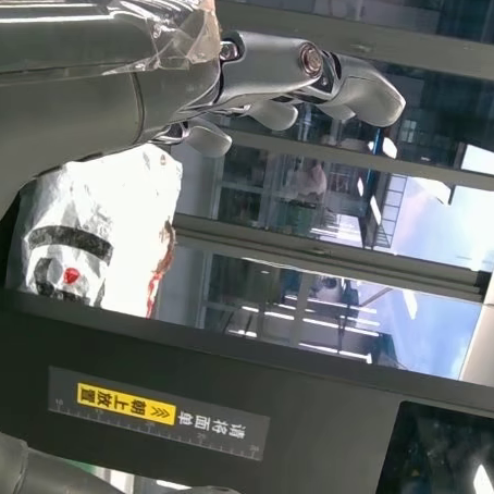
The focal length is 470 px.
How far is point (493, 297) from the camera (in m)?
2.240
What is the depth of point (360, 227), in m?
2.376
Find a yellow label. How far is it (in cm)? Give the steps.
Position in the image: (125, 404)
Endpoints: (78, 393), (175, 416)
Size in pixels = √((175 - 78)² + (416 - 393)²) = 100 px
Physical size ≈ 9.3 cm
Distance = focal length × physical size / size in pixels = 470 × 9.3 / 100 = 43.7 cm
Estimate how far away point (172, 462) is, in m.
0.431
